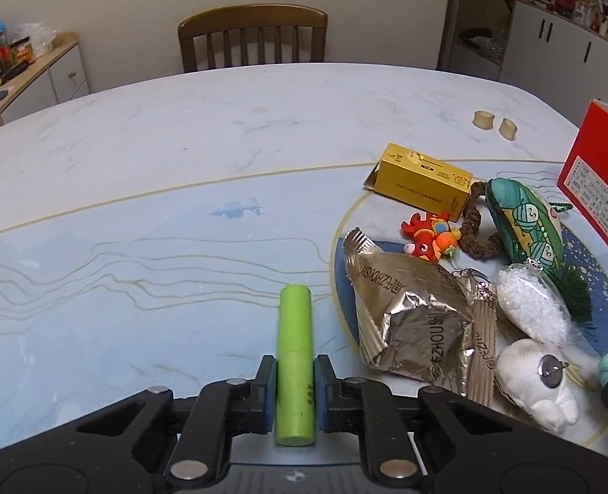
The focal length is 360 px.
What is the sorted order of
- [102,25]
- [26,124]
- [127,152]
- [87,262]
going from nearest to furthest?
1. [87,262]
2. [127,152]
3. [26,124]
4. [102,25]

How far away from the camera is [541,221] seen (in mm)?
198

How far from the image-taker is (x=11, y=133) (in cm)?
39.0

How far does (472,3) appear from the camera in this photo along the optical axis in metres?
2.253

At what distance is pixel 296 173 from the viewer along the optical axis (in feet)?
0.960

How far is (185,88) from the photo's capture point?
0.436 m

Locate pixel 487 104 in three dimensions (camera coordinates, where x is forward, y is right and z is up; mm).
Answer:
(467, 280, 224)

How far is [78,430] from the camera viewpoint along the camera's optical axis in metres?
0.062

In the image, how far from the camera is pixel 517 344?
6.24 inches

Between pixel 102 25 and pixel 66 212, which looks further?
pixel 102 25

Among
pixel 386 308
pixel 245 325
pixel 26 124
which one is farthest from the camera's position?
pixel 26 124

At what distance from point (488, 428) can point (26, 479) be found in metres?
0.102

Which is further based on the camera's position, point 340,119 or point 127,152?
point 340,119

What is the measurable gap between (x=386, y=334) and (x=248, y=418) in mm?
68

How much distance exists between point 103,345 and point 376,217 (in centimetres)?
20.1

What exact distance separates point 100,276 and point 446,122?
1.297 ft

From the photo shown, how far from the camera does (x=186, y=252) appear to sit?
0.744ft

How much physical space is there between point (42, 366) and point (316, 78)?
0.464 metres

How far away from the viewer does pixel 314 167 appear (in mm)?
300

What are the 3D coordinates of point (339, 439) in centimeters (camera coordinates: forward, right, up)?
(14.7, 1.7, -8.8)

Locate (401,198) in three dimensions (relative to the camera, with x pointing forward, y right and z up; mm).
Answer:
(268, 75, 38)

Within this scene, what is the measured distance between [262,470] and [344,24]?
1317 mm

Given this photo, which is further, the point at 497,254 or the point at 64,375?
the point at 497,254
